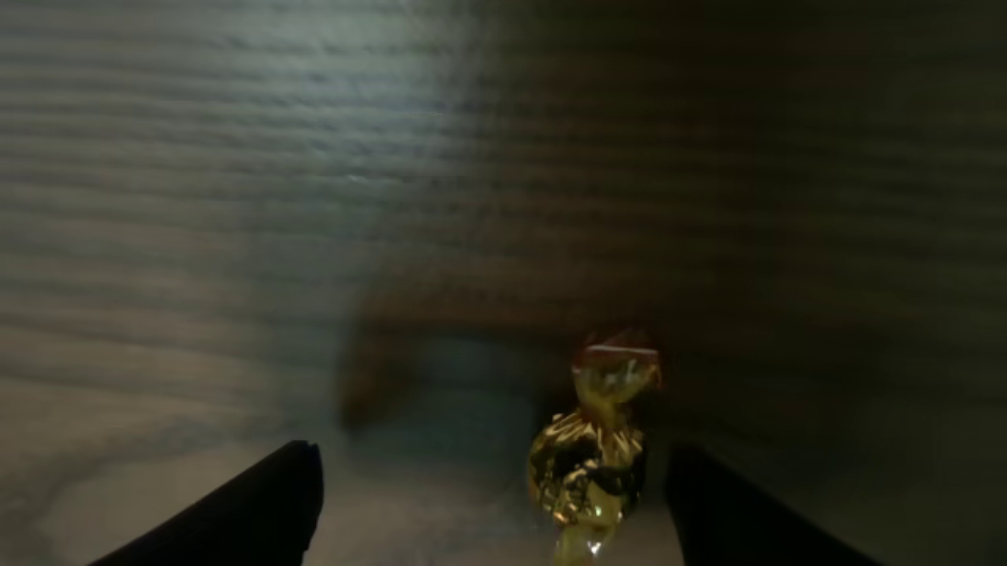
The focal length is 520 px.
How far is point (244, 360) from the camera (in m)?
0.10
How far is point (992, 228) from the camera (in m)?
0.08
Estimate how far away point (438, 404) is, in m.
0.10
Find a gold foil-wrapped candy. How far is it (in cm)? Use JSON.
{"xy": [595, 448], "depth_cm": 9.1}
